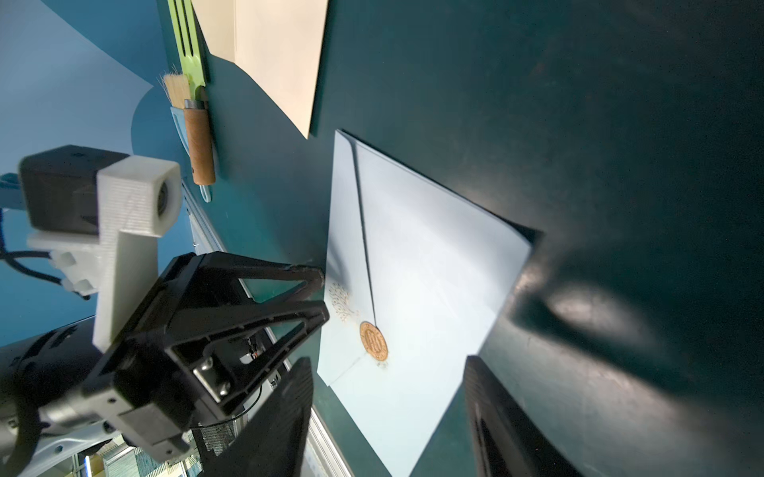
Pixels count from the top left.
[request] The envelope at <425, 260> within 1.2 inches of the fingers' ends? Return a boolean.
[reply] False
